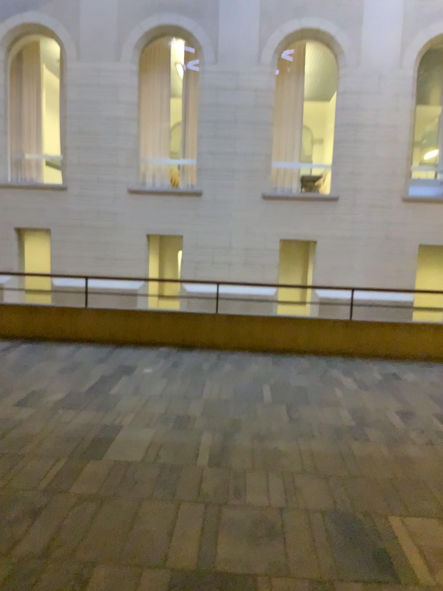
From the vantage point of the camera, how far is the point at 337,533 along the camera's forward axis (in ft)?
8.50

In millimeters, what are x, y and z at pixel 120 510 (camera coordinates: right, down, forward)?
(-555, 1220, 2725)

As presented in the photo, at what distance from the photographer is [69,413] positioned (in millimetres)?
4090

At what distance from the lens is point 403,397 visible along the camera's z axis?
4816 mm

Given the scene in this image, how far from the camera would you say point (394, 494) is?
303 centimetres

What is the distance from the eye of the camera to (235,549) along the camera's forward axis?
243 centimetres

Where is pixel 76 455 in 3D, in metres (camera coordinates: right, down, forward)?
(-0.98, 1.12, 3.35)

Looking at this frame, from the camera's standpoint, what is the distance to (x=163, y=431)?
3.81 meters

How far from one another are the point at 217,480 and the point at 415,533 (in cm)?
117

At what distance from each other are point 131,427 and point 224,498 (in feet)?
3.98

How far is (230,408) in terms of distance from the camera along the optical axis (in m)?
4.38

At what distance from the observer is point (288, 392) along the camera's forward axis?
489 centimetres

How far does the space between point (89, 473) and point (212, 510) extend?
85cm

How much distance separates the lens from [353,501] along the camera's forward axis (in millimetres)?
2920

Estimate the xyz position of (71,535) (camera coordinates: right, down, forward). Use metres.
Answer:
(-0.75, 1.24, 2.49)
